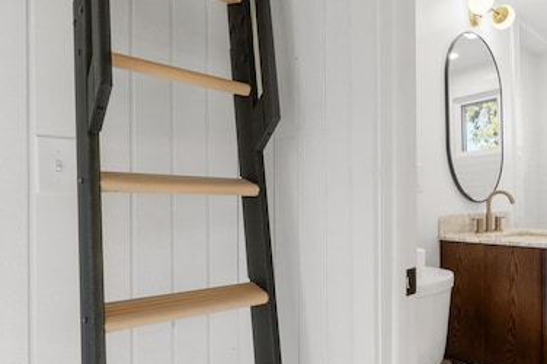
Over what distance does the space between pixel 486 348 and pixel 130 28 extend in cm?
195

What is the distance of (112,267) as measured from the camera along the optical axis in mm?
1126

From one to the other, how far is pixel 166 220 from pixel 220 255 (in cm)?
18

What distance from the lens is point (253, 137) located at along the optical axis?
3.77ft

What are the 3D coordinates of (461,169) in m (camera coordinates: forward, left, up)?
(2.36, -1.04, 0.07)

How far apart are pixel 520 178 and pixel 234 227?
255 centimetres

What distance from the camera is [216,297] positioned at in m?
1.04

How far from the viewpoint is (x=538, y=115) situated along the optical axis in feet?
11.4

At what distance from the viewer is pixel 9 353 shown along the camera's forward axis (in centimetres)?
101

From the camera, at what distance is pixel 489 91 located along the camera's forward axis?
101 inches

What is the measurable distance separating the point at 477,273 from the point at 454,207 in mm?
429

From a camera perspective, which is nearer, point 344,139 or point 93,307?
point 93,307

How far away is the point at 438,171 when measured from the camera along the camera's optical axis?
2.25m

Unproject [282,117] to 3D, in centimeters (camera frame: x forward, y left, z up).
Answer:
(126, -3, 18)

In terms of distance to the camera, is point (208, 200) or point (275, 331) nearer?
point (275, 331)

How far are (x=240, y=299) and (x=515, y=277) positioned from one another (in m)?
1.45

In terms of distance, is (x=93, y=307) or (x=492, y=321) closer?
(x=93, y=307)

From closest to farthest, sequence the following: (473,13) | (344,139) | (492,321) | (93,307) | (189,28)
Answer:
(93,307), (344,139), (189,28), (492,321), (473,13)

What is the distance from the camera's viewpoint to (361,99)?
1.01 m

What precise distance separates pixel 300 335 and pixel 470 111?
1800mm

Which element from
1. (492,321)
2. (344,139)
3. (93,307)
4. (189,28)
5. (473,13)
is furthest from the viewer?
(473,13)

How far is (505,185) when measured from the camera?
2757mm

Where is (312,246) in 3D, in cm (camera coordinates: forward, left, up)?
(116, -10, -17)
